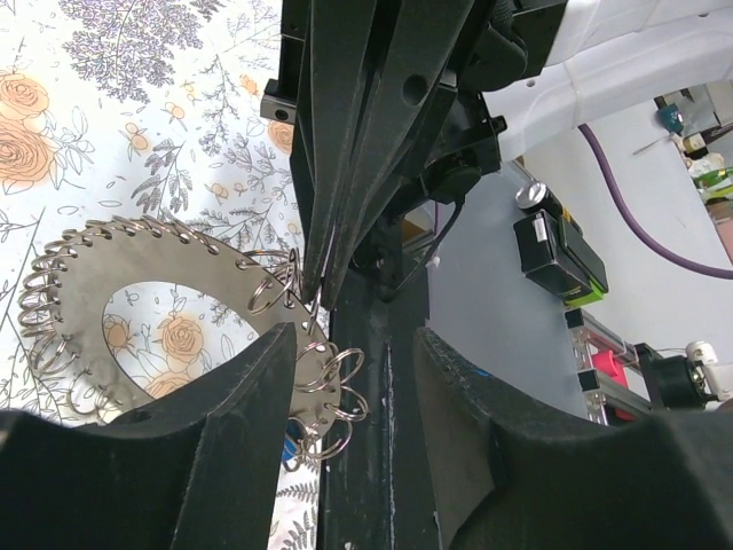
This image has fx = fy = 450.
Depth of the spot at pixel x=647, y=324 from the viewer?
2.056 metres
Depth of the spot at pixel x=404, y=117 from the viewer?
0.148 metres
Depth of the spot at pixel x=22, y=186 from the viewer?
0.244 metres
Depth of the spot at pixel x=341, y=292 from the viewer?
0.391 metres
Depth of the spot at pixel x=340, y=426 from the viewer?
0.338 metres
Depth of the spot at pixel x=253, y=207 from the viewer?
0.356 metres
